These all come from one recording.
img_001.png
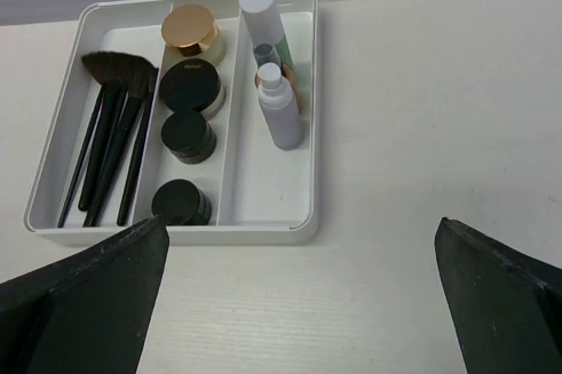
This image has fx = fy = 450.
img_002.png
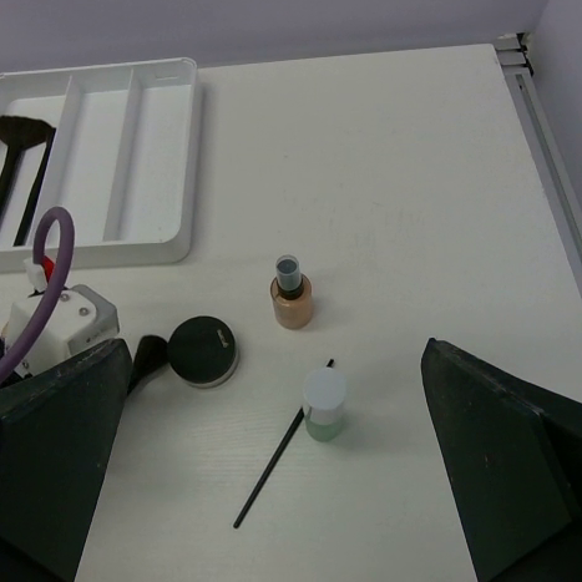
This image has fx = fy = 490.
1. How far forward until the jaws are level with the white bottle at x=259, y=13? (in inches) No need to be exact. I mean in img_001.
About 10 inches
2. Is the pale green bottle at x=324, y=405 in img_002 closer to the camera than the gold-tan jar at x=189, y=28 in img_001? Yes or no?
Yes
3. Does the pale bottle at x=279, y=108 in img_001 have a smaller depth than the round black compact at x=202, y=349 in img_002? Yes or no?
Yes
